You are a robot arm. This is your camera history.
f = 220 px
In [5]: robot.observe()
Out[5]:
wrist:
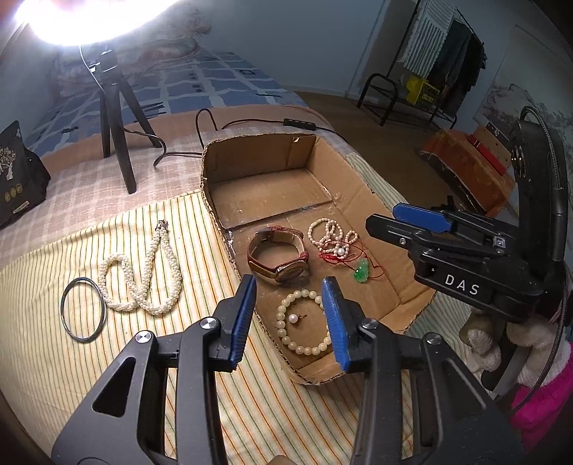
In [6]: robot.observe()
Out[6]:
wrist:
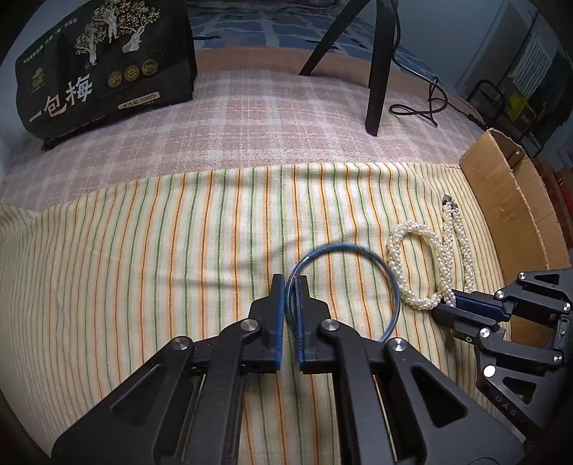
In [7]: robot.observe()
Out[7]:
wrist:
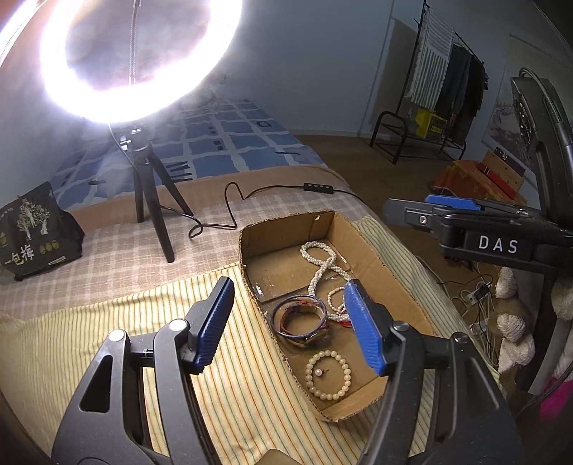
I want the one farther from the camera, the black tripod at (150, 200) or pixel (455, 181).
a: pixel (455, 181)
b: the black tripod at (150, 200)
a
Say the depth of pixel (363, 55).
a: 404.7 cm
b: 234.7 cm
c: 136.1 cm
c
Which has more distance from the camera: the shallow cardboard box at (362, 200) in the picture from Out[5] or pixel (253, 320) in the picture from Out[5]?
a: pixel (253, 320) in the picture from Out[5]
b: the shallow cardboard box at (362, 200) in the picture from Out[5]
b
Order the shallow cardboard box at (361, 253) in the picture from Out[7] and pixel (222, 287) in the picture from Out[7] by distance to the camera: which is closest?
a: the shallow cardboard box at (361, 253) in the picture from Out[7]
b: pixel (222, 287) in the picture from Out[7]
b
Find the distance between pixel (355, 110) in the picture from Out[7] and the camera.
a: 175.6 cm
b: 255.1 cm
a
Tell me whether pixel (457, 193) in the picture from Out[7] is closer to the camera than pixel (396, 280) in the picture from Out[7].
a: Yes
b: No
b
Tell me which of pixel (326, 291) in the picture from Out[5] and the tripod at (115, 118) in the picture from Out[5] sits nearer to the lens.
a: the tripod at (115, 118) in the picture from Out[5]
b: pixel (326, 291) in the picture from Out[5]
b
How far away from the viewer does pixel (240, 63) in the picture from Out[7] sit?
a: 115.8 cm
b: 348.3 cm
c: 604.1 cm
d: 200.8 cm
a
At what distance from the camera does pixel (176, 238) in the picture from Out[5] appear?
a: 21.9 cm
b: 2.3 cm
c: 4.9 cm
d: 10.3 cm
a
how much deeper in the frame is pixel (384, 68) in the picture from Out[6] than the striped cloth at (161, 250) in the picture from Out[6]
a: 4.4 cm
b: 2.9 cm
a
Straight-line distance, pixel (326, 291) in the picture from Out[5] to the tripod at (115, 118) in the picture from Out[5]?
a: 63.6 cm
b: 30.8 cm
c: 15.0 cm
b
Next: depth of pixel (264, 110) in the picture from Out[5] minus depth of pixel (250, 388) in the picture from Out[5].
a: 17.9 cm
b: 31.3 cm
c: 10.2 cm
b
